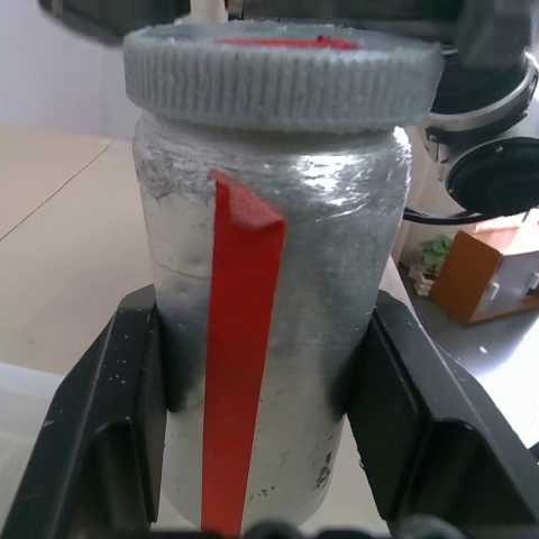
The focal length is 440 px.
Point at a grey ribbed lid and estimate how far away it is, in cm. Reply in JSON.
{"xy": [317, 78], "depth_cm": 5.3}
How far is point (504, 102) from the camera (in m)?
0.241
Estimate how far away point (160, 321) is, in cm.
8.1
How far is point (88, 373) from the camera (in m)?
0.068
